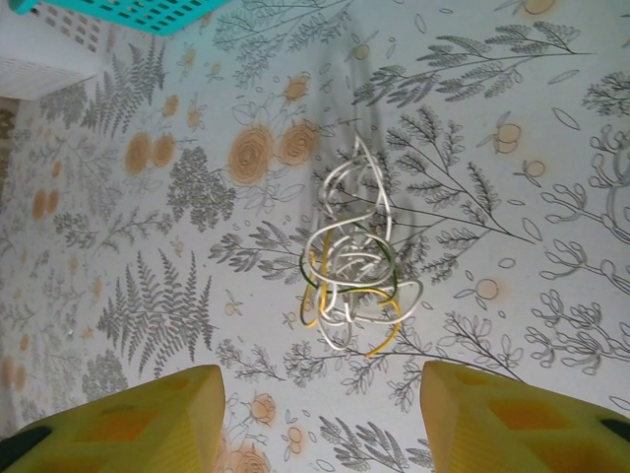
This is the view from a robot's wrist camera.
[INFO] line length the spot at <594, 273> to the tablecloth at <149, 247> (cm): 29.9
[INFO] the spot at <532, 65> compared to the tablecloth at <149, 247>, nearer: spot at <532, 65>
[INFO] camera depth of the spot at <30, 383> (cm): 41.2
